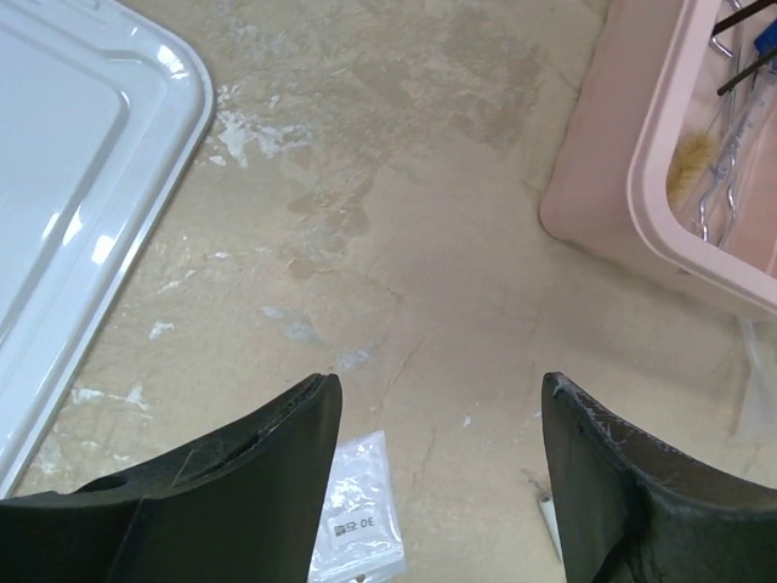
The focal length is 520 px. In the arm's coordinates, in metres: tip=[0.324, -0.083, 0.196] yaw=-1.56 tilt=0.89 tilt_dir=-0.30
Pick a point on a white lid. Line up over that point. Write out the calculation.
White lid: pixel (78, 115)
Spot straight below the gripper: (347, 338)
Error right in the image ≈ -0.135 m
Error up in the image ≈ 0.114 m
Image right, in the arm's axes = (cos(yaw), sin(yaw)) = (cos(-1.56), sin(-1.56)) = (0.011, -1.000)
Image up, in the arm's axes = (-sin(yaw), cos(yaw)) = (1.000, 0.011)
Move = error right × image right + error up × image up = -0.135 × (0.011, -1.000) + 0.114 × (1.000, 0.011) = (0.113, 0.136) m
Goal = tip + move = (0.324, -0.083) + (0.113, 0.136) = (0.437, 0.053) m
Length of the move = √(0.113² + 0.136²) = 0.177 m
Lined up to begin with (within 0.02 m)? 0.177 ≥ 0.02, so no
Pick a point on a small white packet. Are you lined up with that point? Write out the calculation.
Small white packet: pixel (361, 552)
Spot straight below the gripper: (347, 338)
Error right in the image ≈ 0.009 m
Error up in the image ≈ -0.133 m
Image right, in the arm's axes = (cos(yaw), sin(yaw)) = (cos(-1.56), sin(-1.56)) = (0.011, -1.000)
Image up, in the arm's axes = (-sin(yaw), cos(yaw)) = (1.000, 0.011)
Move = error right × image right + error up × image up = 0.009 × (0.011, -1.000) + (-0.133) × (1.000, 0.011) = (-0.133, -0.010) m
Goal = tip + move = (0.324, -0.083) + (-0.133, -0.010) = (0.191, -0.093) m
Length of the move = √((-0.133)² + (-0.010)²) = 0.133 m
Lined up (within 0.02 m)? 0.133 ≥ 0.02, so no
